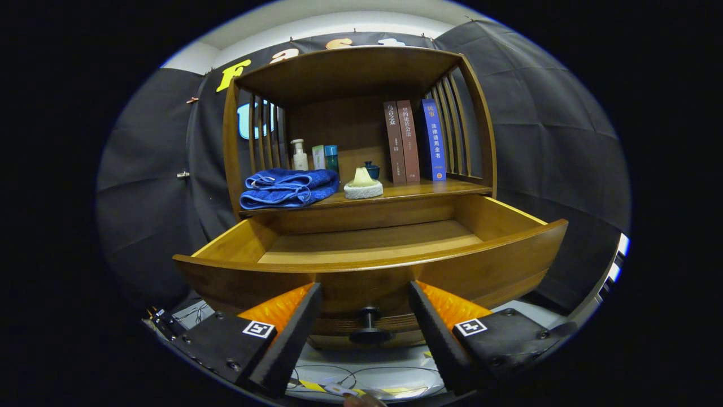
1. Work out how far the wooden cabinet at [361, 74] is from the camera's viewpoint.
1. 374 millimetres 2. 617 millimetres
1. 374 millimetres
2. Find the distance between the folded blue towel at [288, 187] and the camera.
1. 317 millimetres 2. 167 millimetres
1. 317 millimetres
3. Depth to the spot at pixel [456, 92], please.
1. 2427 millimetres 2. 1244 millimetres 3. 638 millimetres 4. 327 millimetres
4. 327 millimetres
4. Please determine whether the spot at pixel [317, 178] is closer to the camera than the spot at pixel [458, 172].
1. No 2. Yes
2. Yes
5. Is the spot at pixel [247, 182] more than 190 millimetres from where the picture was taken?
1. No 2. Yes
2. Yes
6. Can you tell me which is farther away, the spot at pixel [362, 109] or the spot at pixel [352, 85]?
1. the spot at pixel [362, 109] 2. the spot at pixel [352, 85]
1. the spot at pixel [362, 109]
